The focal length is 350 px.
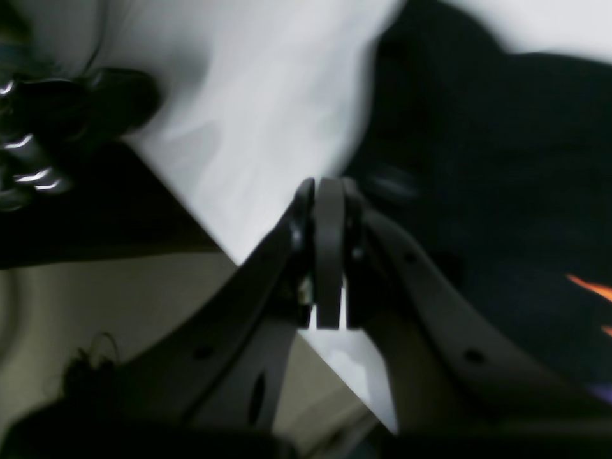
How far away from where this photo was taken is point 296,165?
307 millimetres

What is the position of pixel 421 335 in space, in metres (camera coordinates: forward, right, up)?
(0.062, 0.021, -0.019)

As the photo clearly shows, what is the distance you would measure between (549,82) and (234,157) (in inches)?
10.43

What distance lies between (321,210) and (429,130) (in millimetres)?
177

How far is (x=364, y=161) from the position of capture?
26.6cm

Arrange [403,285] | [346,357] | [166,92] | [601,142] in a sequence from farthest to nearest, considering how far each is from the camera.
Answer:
[166,92] > [346,357] > [601,142] > [403,285]

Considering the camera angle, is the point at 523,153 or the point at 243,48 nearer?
the point at 523,153

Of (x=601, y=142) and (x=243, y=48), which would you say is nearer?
(x=601, y=142)

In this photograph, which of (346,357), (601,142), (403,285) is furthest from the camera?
(346,357)

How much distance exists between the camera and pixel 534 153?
202 mm

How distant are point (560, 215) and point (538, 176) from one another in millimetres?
27

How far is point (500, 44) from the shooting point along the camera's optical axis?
0.210m

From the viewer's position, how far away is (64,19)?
1.766 ft

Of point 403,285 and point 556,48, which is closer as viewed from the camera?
point 403,285

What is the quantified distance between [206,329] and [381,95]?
239 mm

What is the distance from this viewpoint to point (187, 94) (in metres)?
0.386

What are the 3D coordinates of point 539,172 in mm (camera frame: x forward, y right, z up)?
(201, 142, 35)

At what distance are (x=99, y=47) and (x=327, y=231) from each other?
0.540 meters

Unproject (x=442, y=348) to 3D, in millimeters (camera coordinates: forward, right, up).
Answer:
(57, 23, -20)

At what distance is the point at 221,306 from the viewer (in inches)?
2.80

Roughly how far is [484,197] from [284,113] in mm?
183

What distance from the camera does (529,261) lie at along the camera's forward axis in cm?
20.6

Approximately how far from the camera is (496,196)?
8.47 inches
